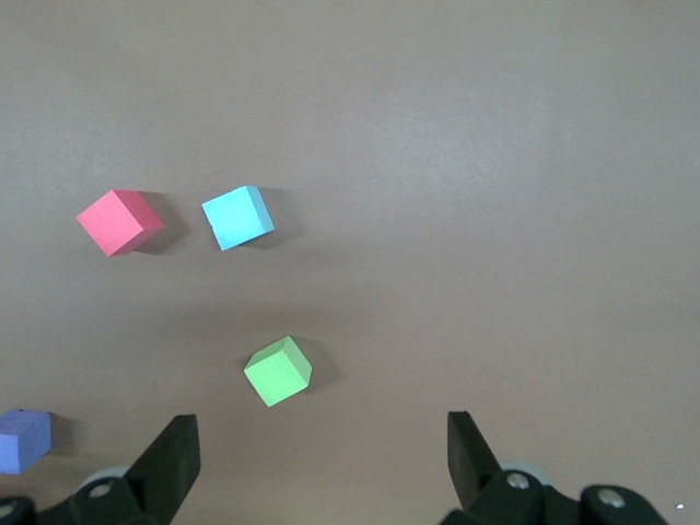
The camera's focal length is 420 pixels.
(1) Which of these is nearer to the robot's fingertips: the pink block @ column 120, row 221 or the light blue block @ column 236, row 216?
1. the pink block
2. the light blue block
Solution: 2.
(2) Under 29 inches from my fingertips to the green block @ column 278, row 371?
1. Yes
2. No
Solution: 1.
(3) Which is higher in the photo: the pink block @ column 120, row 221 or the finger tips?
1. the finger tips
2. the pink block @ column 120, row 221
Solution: 2.
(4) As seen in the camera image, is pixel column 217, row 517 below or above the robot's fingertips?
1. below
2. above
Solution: 1.
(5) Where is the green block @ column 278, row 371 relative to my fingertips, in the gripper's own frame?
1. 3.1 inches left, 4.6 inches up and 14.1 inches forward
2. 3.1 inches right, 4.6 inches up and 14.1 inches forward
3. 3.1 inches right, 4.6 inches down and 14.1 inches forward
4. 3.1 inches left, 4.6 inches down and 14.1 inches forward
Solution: 4.
